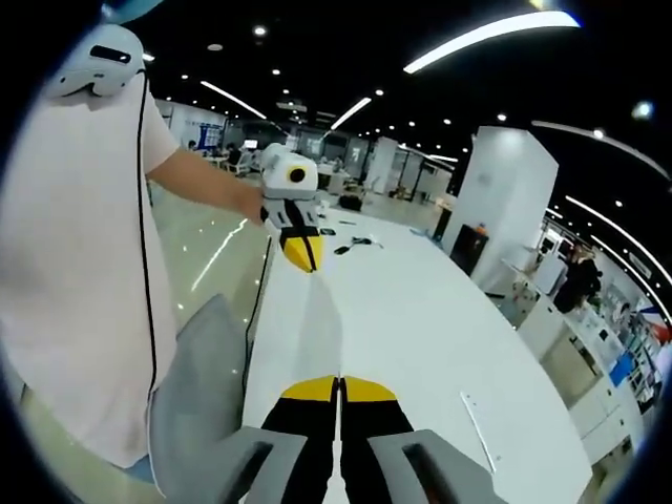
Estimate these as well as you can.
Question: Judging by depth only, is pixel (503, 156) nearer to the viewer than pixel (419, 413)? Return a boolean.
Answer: false

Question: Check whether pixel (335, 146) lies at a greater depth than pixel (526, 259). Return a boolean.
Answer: true

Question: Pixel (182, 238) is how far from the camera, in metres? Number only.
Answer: 2.84

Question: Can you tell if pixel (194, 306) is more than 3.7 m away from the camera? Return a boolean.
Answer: false

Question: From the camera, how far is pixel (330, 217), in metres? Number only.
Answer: 1.59

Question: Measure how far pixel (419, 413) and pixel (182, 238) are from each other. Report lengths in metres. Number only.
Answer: 3.66

